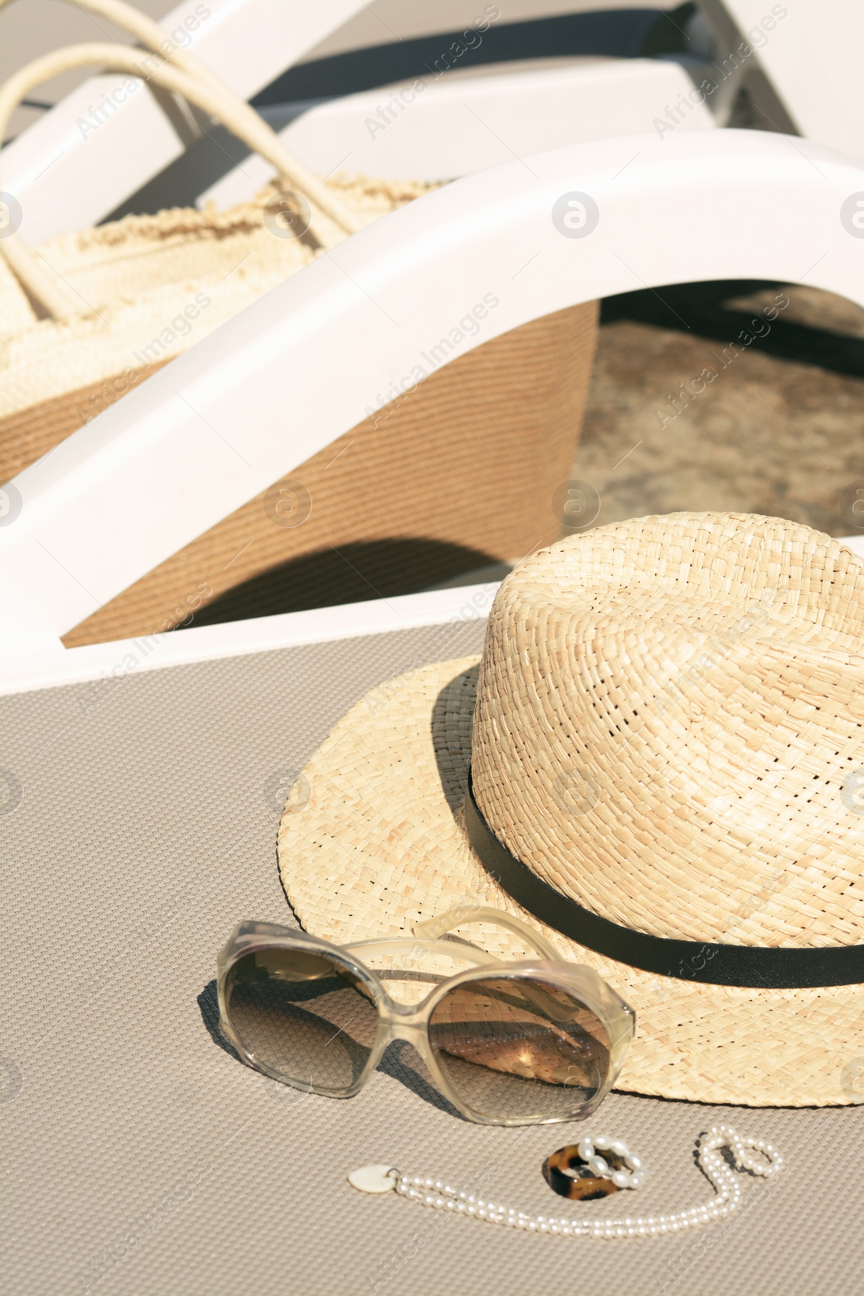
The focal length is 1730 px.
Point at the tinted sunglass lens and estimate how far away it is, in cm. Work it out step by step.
Location: (518, 1047)
Edges: (429, 1021), (606, 1073)
Span in pixels = sqrt((606 - 429)^2 + (1073 - 1021)^2) = 184 px
Actual span: about 6.3 cm
Distance from the camera = focal length * actual span / span in pixels = 1730 * 6.3 / 184 = 59.2 cm
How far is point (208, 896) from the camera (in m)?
0.68
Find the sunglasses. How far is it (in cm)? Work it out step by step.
Location: (451, 1025)
Edges: (218, 983), (626, 1045)
Span in pixels = sqrt((626 - 218)^2 + (1045 - 983)^2) = 413 px
Actual span: about 14.1 cm
Distance from the camera = focal length * actual span / span in pixels = 1730 * 14.1 / 413 = 59.1 cm
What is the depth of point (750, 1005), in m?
0.62
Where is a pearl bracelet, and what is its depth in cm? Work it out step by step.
Location: (586, 1226)
Edges: (352, 1183), (780, 1168)
Span in pixels = sqrt((780 - 352)^2 + (1183 - 1168)^2) = 428 px
Actual span: about 14.2 cm
Distance from the camera = focal length * actual span / span in pixels = 1730 * 14.2 / 428 = 57.4 cm
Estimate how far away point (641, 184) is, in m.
0.84
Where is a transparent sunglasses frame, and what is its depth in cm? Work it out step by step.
Location: (424, 1010)
Edges: (218, 971), (634, 1018)
Span in pixels = sqrt((634 - 218)^2 + (1018 - 971)^2) = 419 px
Actual span: about 14.0 cm
Distance from the camera = focal length * actual span / span in pixels = 1730 * 14.0 / 419 = 57.8 cm
